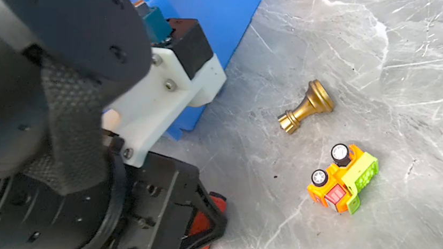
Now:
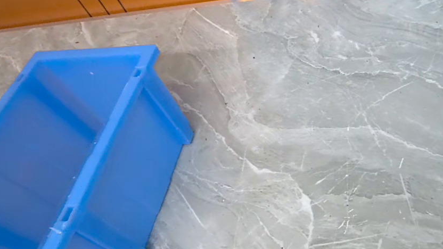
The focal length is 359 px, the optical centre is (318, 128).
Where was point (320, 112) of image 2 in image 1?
out of view
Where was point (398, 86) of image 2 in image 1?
out of view
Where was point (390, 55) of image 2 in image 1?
out of view
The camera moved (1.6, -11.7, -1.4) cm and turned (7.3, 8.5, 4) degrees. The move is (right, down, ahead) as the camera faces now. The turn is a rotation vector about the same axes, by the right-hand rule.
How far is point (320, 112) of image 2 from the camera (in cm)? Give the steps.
Same point in image 1: out of view, so can't triangulate
Depth ≈ 43.0 cm
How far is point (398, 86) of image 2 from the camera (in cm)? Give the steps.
Same point in image 1: out of view, so can't triangulate
Depth ≈ 42.9 cm
